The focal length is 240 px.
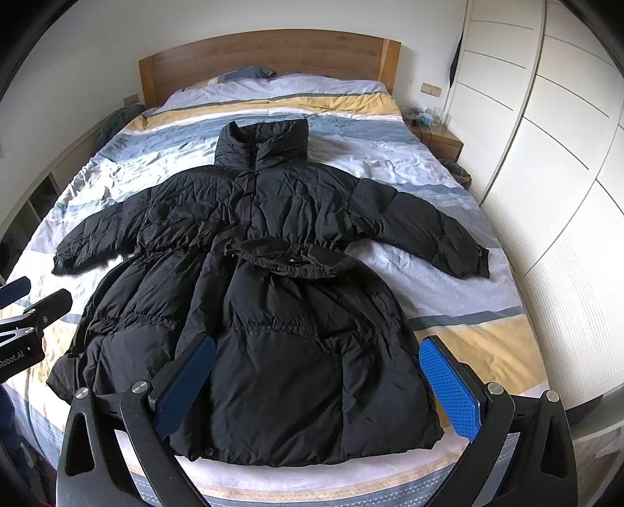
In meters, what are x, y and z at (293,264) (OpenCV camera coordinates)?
(-0.036, -0.003, 0.364)

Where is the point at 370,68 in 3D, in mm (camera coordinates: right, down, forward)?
(368, -1370, 1217)

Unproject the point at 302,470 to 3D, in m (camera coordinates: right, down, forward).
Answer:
(-0.020, 0.272, 0.234)

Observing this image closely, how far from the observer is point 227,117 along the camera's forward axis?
98.1cm

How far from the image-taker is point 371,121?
1.032 metres

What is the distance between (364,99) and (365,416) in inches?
56.26

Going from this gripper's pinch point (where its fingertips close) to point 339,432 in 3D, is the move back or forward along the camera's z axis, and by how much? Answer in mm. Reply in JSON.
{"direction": "forward", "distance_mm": 102}

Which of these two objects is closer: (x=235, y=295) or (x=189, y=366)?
(x=189, y=366)

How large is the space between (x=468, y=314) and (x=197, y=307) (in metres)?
0.485

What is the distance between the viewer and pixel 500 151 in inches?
39.46

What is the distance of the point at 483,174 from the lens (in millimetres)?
1201

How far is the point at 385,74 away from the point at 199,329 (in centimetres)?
182.0

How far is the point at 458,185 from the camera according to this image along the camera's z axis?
0.703 m

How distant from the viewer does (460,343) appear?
369 millimetres

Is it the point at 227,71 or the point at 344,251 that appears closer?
the point at 344,251

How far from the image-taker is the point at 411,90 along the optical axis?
1377 millimetres

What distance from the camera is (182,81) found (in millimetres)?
1148

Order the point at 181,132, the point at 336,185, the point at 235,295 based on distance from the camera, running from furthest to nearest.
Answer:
the point at 181,132, the point at 336,185, the point at 235,295

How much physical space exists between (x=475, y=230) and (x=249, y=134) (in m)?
0.796

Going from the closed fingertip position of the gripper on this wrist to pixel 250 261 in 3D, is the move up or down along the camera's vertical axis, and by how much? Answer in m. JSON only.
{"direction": "up", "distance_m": 0.045}

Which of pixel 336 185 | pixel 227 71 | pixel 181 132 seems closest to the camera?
pixel 336 185

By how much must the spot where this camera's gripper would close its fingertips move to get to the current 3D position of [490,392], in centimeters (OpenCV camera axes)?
(6.0, 0.8, -6.9)

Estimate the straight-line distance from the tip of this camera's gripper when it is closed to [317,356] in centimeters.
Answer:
18.5

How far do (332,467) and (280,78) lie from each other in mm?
1706

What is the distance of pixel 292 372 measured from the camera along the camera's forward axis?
0.273 m

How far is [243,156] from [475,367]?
757mm

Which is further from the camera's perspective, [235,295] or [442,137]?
[442,137]
